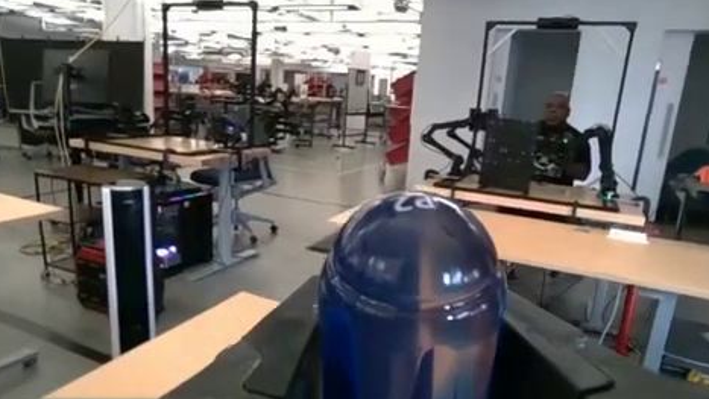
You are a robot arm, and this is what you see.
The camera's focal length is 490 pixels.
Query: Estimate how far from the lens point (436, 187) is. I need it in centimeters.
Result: Around 289.2 cm.
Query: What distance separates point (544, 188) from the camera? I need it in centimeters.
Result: Around 292.3 cm.
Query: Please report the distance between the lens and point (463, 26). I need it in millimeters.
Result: Around 4738 mm.
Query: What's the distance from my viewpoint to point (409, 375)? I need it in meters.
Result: Around 0.076 m.
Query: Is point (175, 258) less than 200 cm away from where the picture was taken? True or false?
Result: False.
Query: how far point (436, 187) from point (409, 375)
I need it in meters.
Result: Around 2.856 m.
